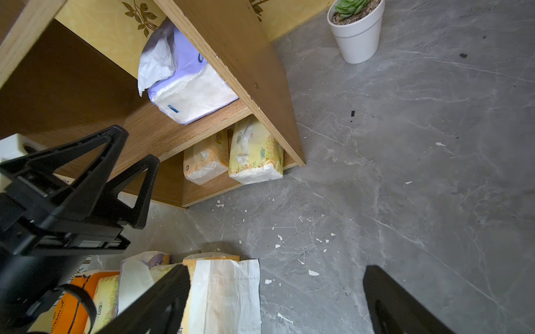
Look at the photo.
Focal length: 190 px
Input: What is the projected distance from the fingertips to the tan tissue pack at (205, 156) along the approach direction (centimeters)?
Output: 28.6 cm
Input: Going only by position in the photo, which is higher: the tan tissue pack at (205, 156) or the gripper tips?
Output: The tan tissue pack at (205, 156)
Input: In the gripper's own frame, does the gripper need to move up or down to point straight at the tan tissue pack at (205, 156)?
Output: Down
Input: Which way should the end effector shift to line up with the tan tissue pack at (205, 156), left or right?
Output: Left
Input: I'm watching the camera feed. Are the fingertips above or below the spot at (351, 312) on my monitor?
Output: Above
